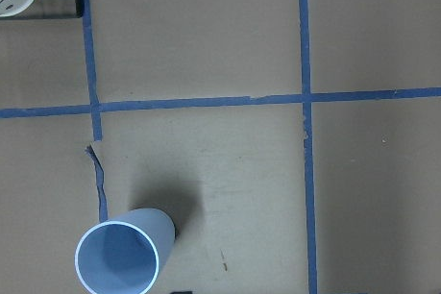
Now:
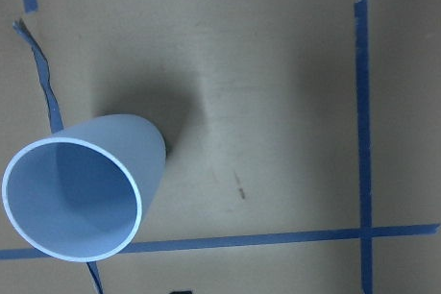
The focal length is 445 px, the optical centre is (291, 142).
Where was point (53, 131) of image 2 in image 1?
[101, 219]
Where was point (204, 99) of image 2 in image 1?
[203, 198]
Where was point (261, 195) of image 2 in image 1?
[239, 268]
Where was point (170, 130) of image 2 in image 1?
[179, 220]
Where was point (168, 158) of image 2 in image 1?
[176, 239]
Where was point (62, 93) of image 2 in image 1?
[109, 192]
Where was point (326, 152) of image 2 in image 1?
[285, 237]
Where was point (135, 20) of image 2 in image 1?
[163, 147]
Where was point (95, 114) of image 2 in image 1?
[130, 208]
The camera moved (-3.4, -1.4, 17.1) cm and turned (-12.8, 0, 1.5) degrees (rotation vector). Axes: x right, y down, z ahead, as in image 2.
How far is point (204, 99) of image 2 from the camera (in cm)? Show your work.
Same point in image 1: (203, 198)
Lens distortion: small
Corrected for the turn = (203, 198) rotated by (12.8, 0, -1.5) degrees = (204, 100)
Disparity in y = 100 - 99 = 1 px, too small to triangulate
Estimated depth ≈ 34.1 cm
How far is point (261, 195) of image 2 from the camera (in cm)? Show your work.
Same point in image 1: (239, 268)
Lens distortion: small
Corrected for the turn = (239, 268) rotated by (12.8, 0, -1.5) degrees = (243, 167)
Disparity in y = 167 - 195 = -28 px
Pixels from centre = 167 - 142 = 25 px
Depth = (focal length × move down - pixels from centre × move ahead) / disparity = (445 × (-1.4) - 25 × 17.1) / (-28) = (-623 - 427.5) / (-28) = -1050.5 / (-28) = 37.5 cm
